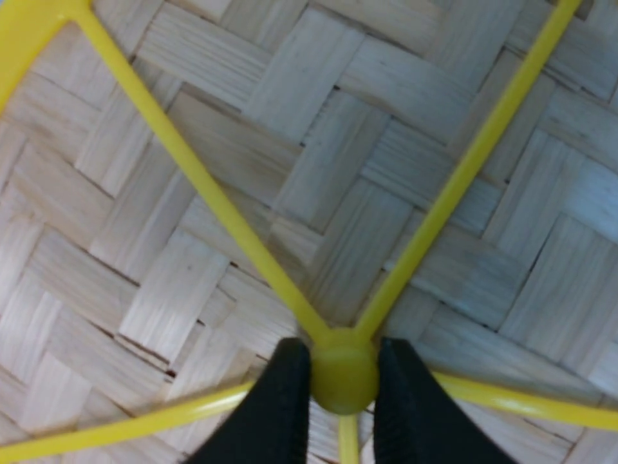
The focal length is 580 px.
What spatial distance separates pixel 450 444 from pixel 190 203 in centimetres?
7.8

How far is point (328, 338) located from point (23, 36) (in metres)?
0.096

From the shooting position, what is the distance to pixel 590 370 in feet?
0.389

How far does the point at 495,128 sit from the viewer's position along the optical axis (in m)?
0.123

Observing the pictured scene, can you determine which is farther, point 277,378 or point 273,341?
point 273,341

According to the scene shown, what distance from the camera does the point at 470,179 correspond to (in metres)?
0.122

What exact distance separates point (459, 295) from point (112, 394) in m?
0.080

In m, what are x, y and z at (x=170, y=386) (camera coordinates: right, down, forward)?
(-0.031, 0.034, 0.131)

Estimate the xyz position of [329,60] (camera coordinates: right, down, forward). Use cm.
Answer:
(0.5, -3.7, 12.6)

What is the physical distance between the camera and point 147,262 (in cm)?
13.2

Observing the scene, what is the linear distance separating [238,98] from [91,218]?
1.70 inches

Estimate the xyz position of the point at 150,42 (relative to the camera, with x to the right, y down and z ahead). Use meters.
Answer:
(-0.035, -0.042, 0.131)

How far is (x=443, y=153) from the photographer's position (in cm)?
12.4

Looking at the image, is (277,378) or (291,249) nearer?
(277,378)

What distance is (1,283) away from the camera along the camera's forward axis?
0.139 metres

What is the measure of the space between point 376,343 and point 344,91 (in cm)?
5.4

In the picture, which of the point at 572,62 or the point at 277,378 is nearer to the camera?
the point at 277,378

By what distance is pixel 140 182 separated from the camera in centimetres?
13.2

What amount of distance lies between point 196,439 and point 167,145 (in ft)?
0.214

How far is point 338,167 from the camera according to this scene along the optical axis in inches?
4.96

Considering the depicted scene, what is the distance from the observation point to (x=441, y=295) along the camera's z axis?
0.395 feet
